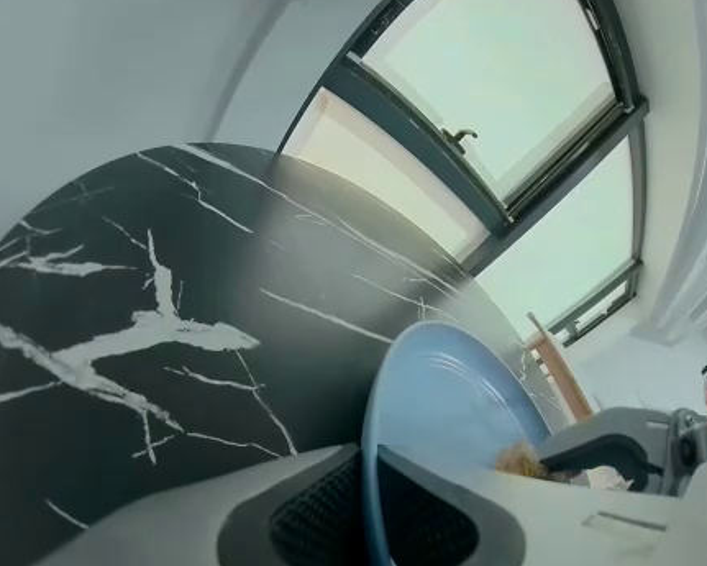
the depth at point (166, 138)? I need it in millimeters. Roughly 271 mm from the viewpoint.
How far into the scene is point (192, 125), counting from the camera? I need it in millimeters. Around 309 mm.
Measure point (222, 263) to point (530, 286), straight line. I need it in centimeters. It comes to 170.8 cm.
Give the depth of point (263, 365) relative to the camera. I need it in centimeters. It's roughly 11.2 cm from the lens.
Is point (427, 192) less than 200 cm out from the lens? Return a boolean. true
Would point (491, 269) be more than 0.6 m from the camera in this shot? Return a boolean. true
